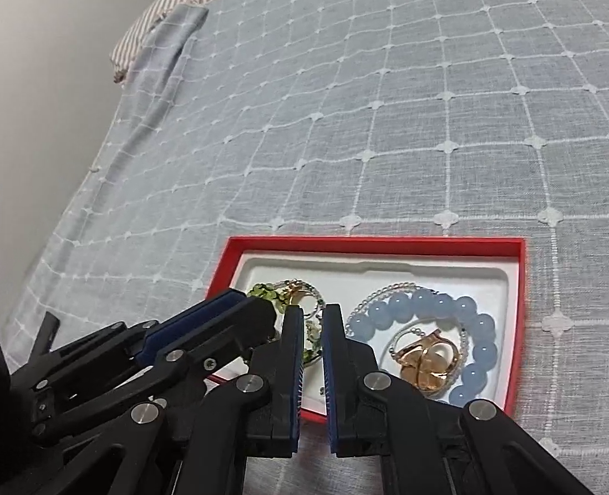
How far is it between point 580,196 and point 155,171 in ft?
1.86

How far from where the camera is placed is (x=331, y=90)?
37.9 cm

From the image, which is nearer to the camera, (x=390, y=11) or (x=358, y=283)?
(x=358, y=283)

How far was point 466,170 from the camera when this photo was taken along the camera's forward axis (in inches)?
8.83

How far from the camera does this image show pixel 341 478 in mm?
160

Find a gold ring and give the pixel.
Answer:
(426, 364)

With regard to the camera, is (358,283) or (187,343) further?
(358,283)

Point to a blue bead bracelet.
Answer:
(457, 306)

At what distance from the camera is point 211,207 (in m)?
0.37

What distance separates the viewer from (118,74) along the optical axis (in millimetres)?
827

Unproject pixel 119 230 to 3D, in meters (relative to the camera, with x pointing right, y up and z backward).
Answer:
(-0.290, 0.023, -0.479)

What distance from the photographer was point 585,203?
0.16 m

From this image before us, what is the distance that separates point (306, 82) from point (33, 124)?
157.3 cm

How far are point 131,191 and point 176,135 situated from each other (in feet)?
0.43

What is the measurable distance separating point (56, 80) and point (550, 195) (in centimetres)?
195.0

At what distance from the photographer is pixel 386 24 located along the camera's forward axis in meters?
0.42

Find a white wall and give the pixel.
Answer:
(19, 48)

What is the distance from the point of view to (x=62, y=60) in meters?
1.23

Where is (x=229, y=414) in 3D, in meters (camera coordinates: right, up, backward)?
(-0.017, -0.037, -0.067)

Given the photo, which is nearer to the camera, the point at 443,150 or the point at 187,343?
the point at 187,343
